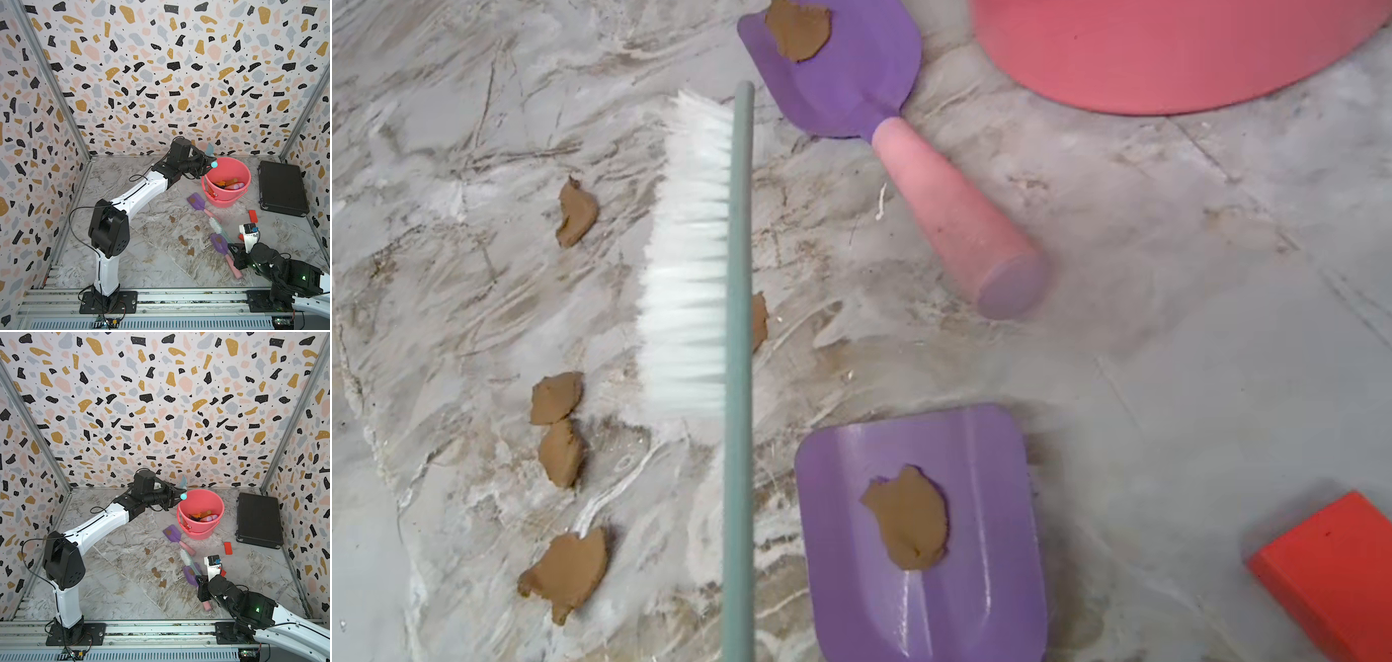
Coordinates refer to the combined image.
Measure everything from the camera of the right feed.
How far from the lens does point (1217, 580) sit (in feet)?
0.70

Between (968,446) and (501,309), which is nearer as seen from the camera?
(968,446)

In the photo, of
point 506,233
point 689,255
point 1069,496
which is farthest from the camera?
point 506,233

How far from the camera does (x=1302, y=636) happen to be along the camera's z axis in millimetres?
203

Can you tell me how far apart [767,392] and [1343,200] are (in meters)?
0.20

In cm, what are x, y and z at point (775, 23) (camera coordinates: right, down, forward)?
(-4.5, -13.7, 33.6)

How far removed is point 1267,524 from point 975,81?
197 mm

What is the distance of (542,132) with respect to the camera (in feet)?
1.23

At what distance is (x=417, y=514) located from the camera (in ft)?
0.90

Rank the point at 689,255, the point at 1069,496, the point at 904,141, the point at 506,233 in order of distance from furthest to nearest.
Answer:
the point at 506,233, the point at 904,141, the point at 1069,496, the point at 689,255

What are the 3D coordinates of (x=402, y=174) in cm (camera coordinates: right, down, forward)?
(-28.9, -9.3, 39.0)

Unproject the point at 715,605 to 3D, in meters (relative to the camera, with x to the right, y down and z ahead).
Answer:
(-0.053, 0.092, 0.232)

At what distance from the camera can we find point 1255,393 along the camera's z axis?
9.30 inches

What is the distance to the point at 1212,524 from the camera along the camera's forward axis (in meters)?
0.22

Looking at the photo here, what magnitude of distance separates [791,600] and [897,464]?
0.189ft

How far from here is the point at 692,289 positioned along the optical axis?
0.12 meters

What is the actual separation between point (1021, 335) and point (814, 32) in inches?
6.84

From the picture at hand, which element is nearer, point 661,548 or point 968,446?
point 968,446

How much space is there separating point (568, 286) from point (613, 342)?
4.5 centimetres

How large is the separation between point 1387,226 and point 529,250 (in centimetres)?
34.5

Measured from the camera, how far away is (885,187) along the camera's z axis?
304 millimetres

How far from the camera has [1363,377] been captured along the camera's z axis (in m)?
0.23
